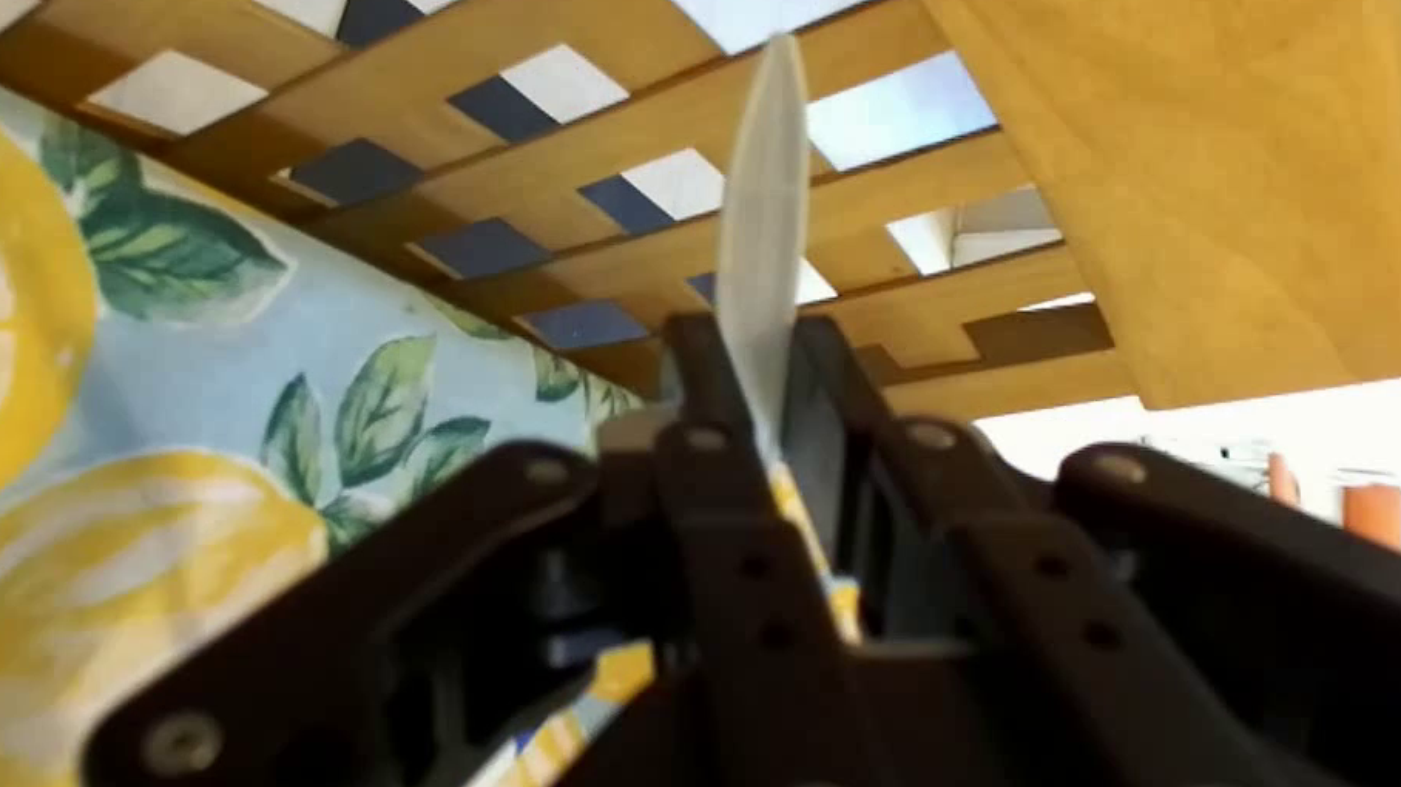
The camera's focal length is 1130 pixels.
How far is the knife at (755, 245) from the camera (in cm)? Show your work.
Physical size ≈ 1.3 cm
Opposite edges: (716, 244), (806, 248)
Size in the image = sqrt((806 - 716)^2 + (248 - 244)^2) = 90 px
Distance = focal length * physical size / size in the image = 1130 * 1.3 / 90 = 16.3 cm
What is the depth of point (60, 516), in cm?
20.2
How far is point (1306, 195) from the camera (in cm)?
28.8
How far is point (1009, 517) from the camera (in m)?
0.10
